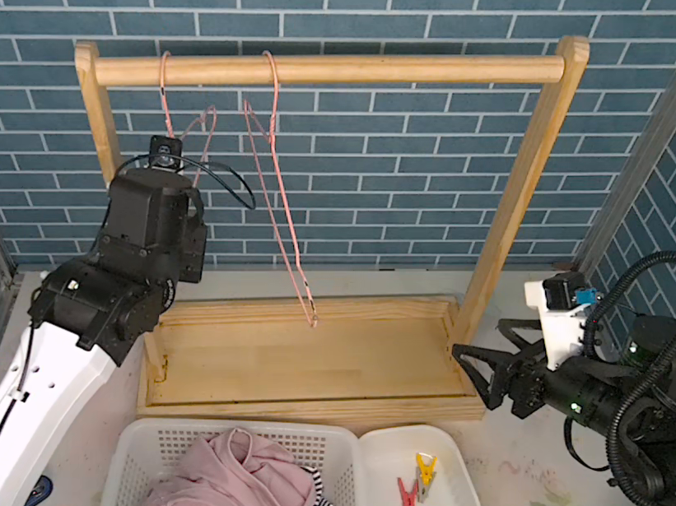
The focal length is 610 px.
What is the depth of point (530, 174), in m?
0.75
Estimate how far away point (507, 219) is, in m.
0.80
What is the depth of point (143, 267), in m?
0.51
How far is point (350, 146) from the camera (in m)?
1.06
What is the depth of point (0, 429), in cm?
43.8
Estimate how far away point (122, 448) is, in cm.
86.6
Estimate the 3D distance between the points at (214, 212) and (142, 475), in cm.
51.9
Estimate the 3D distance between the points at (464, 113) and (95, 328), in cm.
78.6
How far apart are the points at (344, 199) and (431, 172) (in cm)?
16.2
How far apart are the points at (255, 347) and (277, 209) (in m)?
0.27
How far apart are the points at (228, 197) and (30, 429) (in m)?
0.24
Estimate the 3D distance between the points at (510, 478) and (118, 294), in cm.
73.6
